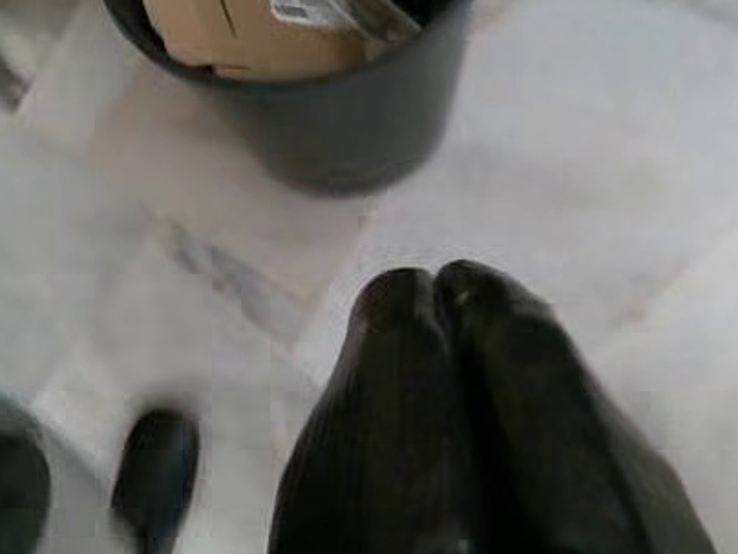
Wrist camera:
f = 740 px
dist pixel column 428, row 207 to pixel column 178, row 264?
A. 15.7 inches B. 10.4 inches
B. 10.4 inches
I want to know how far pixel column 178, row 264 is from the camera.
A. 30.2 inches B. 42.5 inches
A. 30.2 inches
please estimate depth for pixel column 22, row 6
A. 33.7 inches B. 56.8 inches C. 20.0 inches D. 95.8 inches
A. 33.7 inches
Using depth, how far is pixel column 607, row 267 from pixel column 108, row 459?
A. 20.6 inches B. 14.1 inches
A. 20.6 inches
